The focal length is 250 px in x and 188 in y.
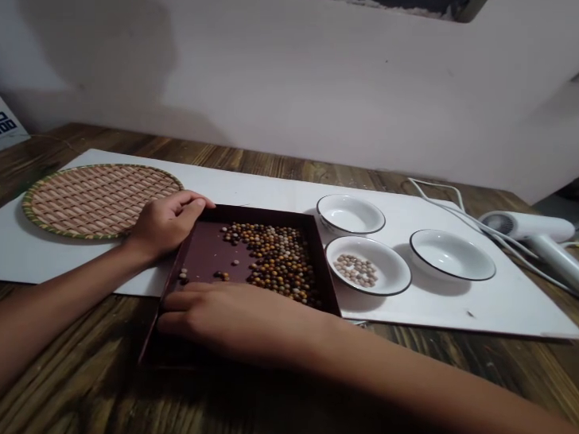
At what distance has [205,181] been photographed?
47.9 centimetres

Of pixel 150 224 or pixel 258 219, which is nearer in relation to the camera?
pixel 150 224

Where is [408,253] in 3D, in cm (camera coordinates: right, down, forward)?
(18.1, 7.3, 41.4)

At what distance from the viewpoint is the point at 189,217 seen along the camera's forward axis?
0.947 ft

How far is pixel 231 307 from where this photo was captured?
0.626 ft

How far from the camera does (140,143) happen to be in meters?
0.54

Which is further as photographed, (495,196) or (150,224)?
(495,196)

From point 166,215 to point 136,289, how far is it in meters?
0.12

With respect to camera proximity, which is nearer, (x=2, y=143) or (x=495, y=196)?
(x=2, y=143)

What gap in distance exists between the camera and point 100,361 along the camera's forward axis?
218mm

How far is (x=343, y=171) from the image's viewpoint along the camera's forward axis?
647 millimetres

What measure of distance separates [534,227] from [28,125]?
1.15 metres

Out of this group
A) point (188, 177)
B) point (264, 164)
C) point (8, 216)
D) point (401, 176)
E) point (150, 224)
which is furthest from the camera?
point (401, 176)

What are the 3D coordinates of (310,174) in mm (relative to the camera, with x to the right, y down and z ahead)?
(47, -135, 598)

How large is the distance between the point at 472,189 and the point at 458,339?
1.839 feet

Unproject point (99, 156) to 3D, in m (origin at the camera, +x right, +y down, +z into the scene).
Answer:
(-0.380, -0.161, 0.453)

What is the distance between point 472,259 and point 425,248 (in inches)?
2.57

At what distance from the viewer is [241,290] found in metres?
0.22

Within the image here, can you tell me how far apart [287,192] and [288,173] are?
101 millimetres

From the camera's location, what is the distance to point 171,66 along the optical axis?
18.56 inches

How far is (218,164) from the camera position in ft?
1.79

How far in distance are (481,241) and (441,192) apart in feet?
0.80

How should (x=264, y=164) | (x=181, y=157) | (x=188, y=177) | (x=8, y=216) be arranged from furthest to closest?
(x=264, y=164) > (x=181, y=157) > (x=188, y=177) > (x=8, y=216)
